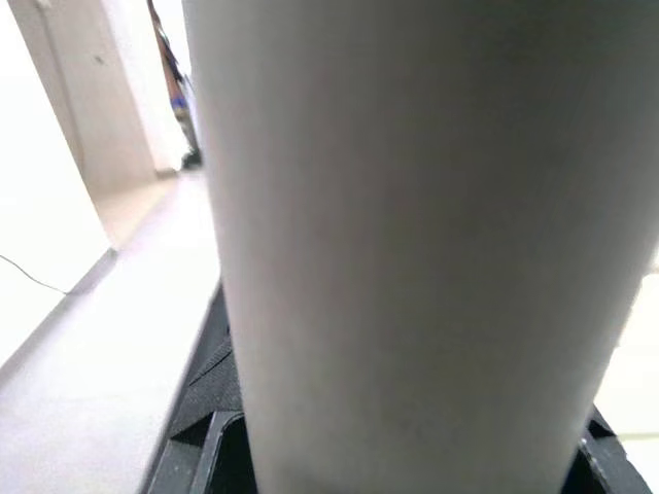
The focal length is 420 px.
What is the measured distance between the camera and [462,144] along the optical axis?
0.126ft

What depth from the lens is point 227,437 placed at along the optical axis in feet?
0.211

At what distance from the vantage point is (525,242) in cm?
4.2

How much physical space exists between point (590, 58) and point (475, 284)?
0.023 metres

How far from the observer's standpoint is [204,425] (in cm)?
6.6

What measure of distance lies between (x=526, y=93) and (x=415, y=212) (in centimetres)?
1.4

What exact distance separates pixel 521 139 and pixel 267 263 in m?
0.029

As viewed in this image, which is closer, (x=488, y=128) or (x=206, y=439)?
(x=488, y=128)

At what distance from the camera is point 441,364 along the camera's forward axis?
0.049m

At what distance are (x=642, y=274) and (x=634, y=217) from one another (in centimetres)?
1.0

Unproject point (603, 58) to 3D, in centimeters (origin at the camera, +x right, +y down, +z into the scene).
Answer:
(2.4, -1.6, 3.5)

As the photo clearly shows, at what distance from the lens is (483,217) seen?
0.041 metres

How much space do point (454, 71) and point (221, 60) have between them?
0.023 meters

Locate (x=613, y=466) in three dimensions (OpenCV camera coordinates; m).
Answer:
(0.043, 0.033, 0.063)

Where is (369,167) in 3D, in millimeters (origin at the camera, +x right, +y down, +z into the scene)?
(4, -7, 40)

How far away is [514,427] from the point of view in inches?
2.10

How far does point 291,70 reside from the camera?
0.038 meters

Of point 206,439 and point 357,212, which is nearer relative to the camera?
point 357,212

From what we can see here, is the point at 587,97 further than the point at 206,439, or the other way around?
the point at 206,439

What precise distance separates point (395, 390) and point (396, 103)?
0.033 meters

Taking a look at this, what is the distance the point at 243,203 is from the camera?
0.047 metres
